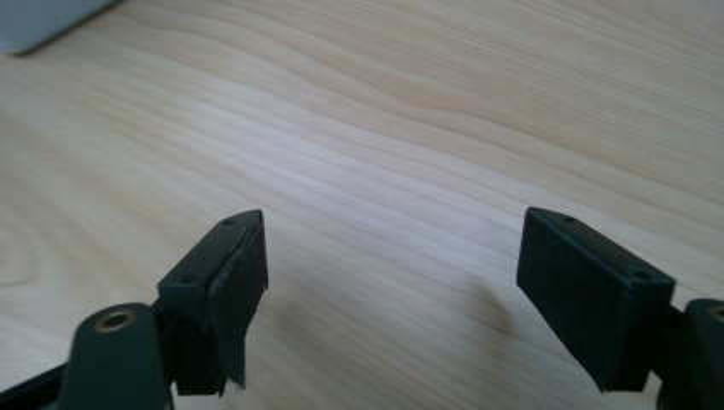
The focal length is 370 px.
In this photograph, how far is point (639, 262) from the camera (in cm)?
6.6

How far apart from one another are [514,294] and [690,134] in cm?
10.3

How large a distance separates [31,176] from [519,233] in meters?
0.172

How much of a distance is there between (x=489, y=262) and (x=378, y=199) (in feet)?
0.136

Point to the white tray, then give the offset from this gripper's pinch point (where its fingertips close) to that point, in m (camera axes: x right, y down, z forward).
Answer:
(41, 17), offset (-0.146, -0.087, 0.046)

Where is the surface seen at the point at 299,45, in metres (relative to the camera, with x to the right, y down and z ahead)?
(-0.028, -0.072, 0.168)

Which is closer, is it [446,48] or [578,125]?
[578,125]

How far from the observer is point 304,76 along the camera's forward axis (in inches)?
6.23

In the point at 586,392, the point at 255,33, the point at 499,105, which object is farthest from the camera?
the point at 255,33

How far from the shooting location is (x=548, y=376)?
0.101 meters

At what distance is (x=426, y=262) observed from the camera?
117 mm

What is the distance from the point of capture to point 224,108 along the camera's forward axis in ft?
0.488

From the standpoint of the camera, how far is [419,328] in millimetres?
107

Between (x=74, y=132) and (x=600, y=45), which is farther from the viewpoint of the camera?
(x=600, y=45)

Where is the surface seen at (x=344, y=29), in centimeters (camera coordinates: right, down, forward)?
(-0.8, -8.2, 17.4)

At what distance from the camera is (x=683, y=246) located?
0.394 feet

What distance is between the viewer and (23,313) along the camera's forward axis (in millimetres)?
109

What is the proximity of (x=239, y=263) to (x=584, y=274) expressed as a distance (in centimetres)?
6.7
